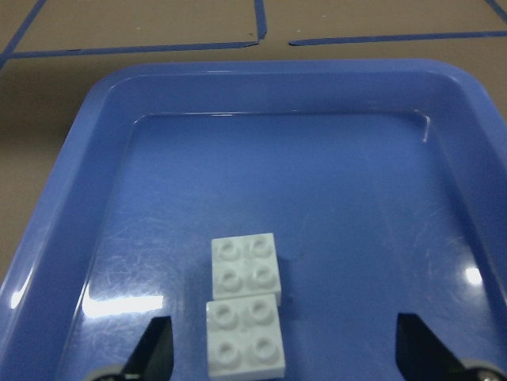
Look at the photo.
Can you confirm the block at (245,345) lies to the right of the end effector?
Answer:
No
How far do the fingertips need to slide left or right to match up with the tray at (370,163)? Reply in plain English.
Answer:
Seen from the wrist camera, the tray at (370,163) is offset from the fingertips by 6.5 cm right.
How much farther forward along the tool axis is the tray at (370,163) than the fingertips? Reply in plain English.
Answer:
The forward distance from the fingertips along the gripper's pointing direction to the tray at (370,163) is 9.2 cm.
